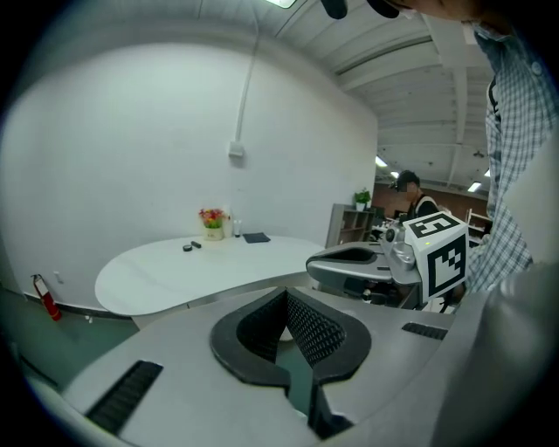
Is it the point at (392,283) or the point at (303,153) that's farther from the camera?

Looks like the point at (303,153).

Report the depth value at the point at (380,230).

The camera is 121.4 in from the point at (380,230).

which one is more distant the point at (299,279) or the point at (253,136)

The point at (253,136) is deeper.

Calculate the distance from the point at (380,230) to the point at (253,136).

Roughly 147.2 in in a straight line.

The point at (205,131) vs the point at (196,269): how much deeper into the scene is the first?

Around 7.4 in deeper.

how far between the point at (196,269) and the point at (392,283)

Around 23.7 in, point to point.

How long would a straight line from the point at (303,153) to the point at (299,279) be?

The distance is about 37.9 in.

